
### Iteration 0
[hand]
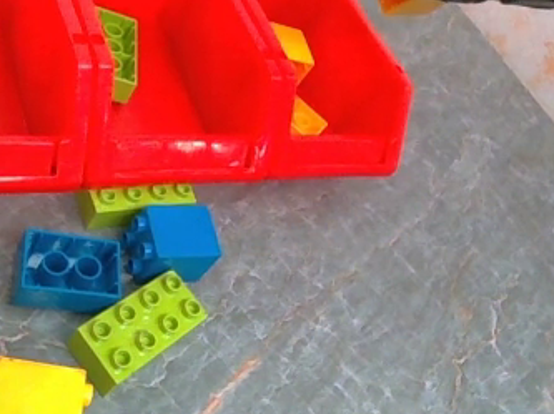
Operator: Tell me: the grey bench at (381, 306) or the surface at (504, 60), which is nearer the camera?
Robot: The grey bench at (381, 306).
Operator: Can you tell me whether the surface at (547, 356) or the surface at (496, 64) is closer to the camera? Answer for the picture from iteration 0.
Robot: The surface at (547, 356).

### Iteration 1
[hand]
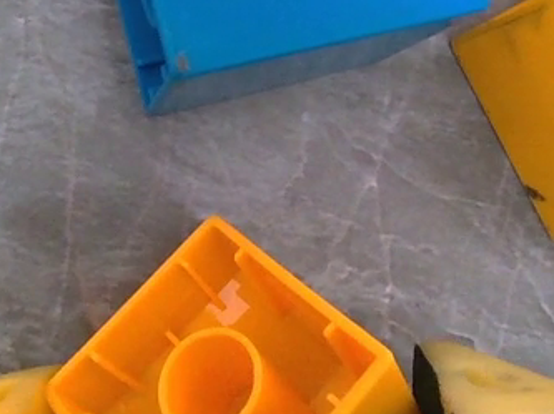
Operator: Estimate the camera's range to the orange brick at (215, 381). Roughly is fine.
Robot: 9 centimeters.
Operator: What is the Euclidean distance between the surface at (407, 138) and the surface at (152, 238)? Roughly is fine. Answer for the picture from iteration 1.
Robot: 4 centimeters.
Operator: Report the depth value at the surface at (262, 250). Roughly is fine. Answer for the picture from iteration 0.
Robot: 42 centimeters.
